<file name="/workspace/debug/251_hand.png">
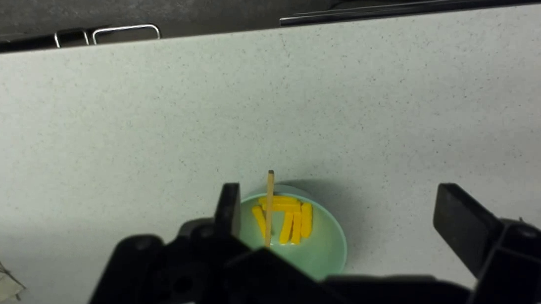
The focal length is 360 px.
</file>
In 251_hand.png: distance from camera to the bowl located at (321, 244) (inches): 18.9
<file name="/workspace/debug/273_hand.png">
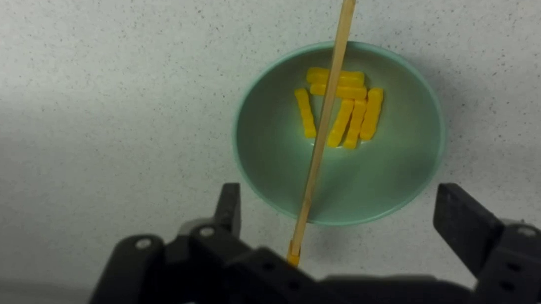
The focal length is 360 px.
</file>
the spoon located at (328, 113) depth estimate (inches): 10.1
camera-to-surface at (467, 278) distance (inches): 17.3
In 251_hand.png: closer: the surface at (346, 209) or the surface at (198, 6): surface at (346, 209)
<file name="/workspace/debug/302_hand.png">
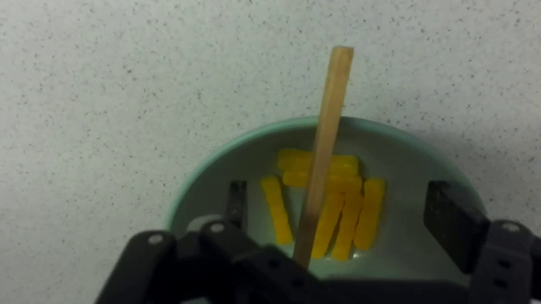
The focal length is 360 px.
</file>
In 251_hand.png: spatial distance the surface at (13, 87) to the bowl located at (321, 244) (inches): 17.7
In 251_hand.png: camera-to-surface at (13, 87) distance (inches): 18.2
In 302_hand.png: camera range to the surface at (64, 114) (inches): 10.0
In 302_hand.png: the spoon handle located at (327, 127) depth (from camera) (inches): 5.6
